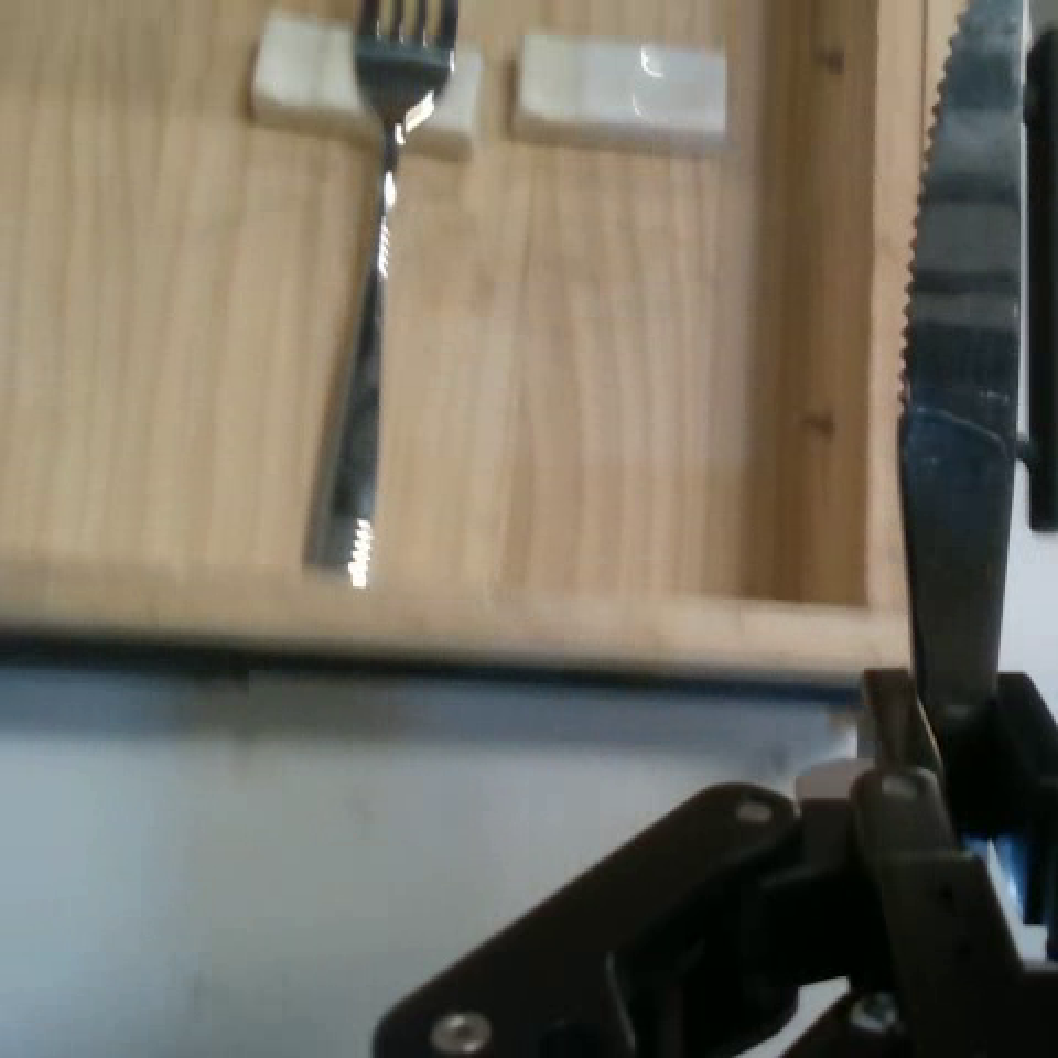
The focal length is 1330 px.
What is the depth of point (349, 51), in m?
0.476
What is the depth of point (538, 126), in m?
0.488
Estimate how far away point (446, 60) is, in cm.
47.7
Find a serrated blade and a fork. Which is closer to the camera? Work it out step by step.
Serrated blade: at (966, 270), depth: about 17.3 cm
Fork: at (404, 56), depth: about 47.5 cm
Compare the depths: 17.3 < 47.5
Answer: serrated blade
